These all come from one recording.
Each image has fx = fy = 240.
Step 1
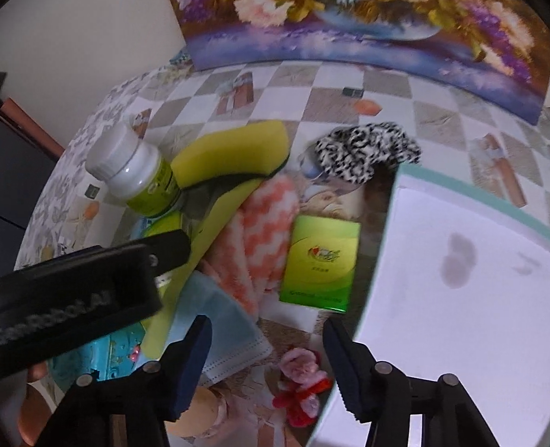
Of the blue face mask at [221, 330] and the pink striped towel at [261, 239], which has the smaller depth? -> The blue face mask
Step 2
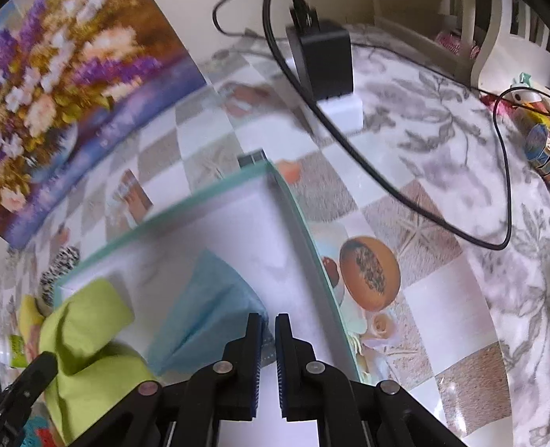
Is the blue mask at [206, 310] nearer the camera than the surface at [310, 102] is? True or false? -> False
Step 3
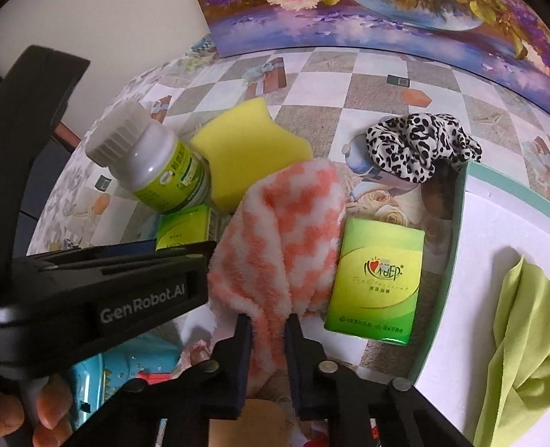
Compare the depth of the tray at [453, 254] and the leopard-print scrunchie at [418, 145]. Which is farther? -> The leopard-print scrunchie
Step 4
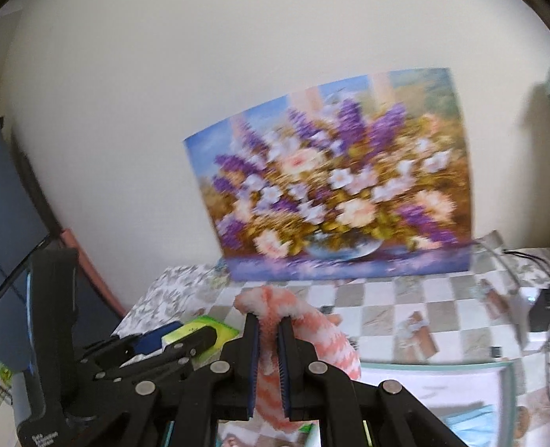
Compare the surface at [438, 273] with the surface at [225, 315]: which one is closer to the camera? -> The surface at [438, 273]
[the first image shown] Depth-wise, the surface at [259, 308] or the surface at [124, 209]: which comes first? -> The surface at [259, 308]
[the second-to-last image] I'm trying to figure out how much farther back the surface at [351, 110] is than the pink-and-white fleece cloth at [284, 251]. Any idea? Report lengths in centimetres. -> 8 cm
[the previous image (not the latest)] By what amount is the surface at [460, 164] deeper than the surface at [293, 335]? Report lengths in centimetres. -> 3 cm
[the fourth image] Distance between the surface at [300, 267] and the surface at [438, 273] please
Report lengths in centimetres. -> 31 cm
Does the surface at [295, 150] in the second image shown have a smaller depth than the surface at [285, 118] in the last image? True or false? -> True
